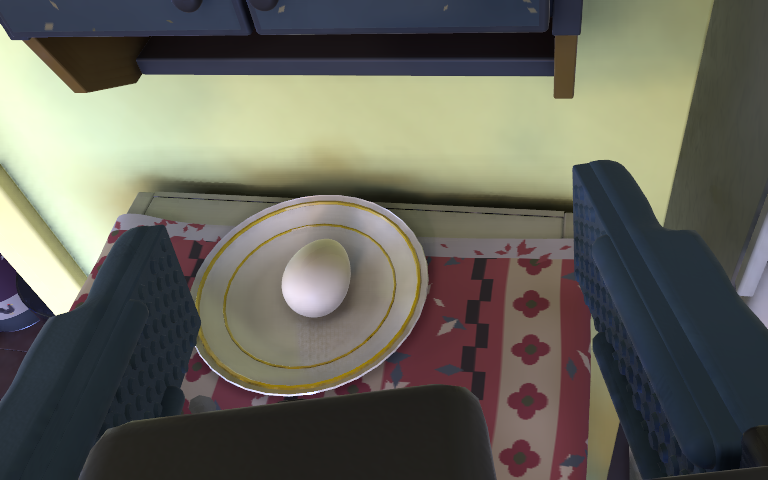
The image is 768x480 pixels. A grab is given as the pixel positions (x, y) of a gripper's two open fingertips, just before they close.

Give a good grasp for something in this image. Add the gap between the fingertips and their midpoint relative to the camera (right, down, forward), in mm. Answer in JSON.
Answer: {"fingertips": [[270, 307], [370, 271]], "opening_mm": 69, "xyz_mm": [-41, 32, 466]}

